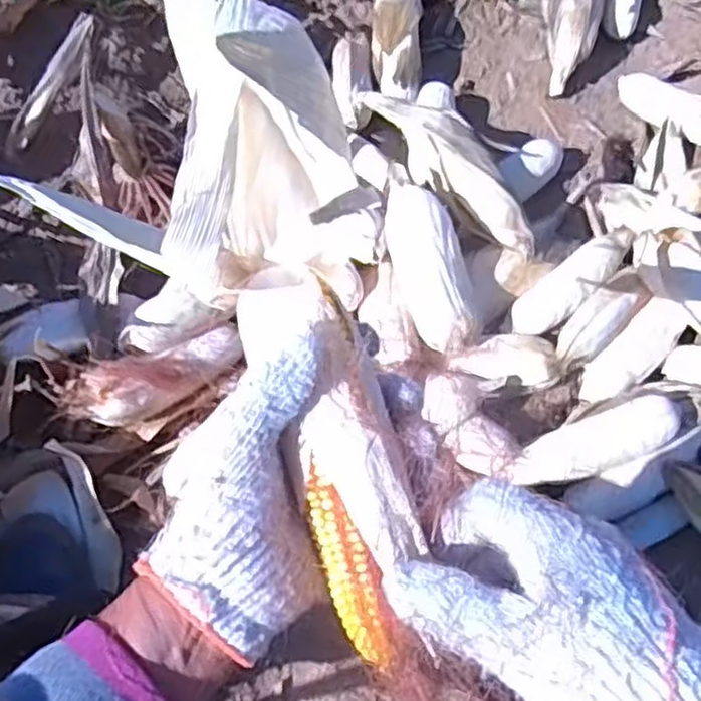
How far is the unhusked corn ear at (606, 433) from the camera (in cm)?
75.9
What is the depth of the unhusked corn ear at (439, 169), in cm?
90.1
